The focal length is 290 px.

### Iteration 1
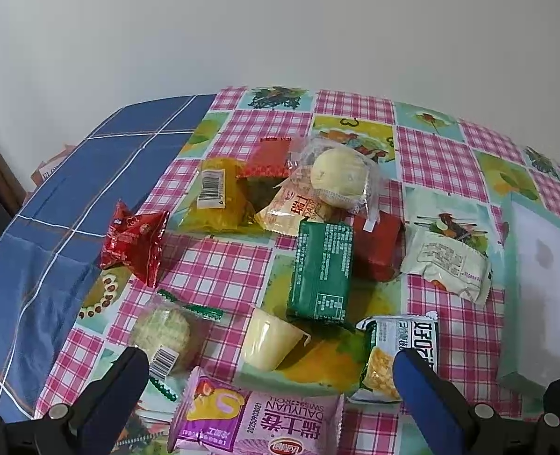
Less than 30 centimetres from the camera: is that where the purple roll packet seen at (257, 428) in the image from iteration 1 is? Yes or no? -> Yes
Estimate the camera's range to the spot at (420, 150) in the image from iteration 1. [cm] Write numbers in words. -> Thirty-five centimetres

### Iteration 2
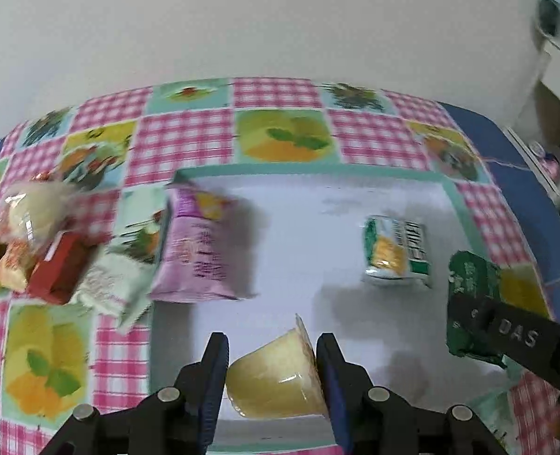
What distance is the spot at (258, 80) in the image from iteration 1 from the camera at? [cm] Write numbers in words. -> Forty-seven centimetres
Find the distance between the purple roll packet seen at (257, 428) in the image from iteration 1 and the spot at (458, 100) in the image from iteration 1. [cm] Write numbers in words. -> Fifty-three centimetres

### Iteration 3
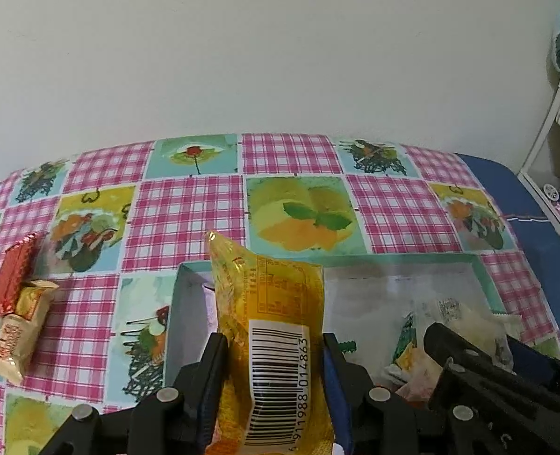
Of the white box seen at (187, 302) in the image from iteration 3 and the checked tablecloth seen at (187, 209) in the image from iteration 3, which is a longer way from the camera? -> The checked tablecloth

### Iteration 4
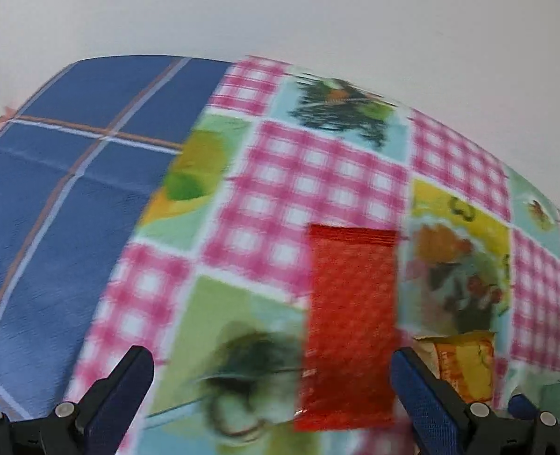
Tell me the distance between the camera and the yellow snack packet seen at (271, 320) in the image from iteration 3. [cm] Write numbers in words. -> Nine centimetres
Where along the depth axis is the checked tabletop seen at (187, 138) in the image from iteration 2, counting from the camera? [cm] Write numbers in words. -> Thirty-two centimetres
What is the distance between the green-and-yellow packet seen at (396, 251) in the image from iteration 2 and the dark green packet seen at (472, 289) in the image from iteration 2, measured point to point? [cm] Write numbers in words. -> Seven centimetres
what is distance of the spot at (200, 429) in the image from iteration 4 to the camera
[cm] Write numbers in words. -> Twelve centimetres
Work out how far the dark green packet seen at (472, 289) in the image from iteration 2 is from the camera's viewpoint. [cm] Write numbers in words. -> Sixteen centimetres
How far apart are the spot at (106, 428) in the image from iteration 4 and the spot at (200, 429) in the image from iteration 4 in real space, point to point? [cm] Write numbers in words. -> Eight centimetres
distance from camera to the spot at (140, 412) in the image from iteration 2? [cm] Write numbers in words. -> Six centimetres
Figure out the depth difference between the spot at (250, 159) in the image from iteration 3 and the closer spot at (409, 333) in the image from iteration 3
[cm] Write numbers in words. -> Fifteen centimetres
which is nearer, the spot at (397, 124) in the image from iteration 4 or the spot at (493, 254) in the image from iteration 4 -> The spot at (493, 254) in the image from iteration 4
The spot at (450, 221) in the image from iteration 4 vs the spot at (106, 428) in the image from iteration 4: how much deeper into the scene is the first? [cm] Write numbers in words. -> Fourteen centimetres
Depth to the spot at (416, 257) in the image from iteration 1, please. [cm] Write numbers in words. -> Twenty-four centimetres
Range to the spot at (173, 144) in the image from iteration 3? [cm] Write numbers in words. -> Thirty-six centimetres
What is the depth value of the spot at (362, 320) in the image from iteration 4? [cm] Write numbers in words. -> Fourteen centimetres
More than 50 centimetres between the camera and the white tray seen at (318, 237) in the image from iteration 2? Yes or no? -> No
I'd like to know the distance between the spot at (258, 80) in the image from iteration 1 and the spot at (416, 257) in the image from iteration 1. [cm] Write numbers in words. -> Forty-one centimetres
